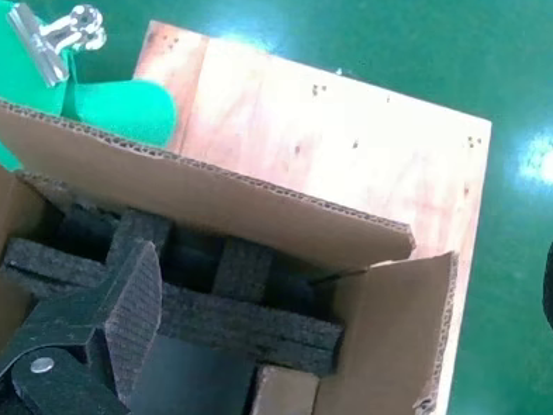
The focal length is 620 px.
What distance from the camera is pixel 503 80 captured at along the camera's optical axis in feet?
1.783

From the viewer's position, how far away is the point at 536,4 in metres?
0.561

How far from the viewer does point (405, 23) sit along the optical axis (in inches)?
21.13

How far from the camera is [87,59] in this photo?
49.9 cm

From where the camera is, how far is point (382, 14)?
0.533 meters

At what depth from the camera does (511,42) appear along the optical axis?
0.551 m

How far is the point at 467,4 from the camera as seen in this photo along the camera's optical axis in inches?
21.62

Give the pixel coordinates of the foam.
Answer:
(178, 301)

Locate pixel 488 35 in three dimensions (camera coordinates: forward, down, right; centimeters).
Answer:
(54.8, -15.6, 19.3)

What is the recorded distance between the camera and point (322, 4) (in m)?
0.527
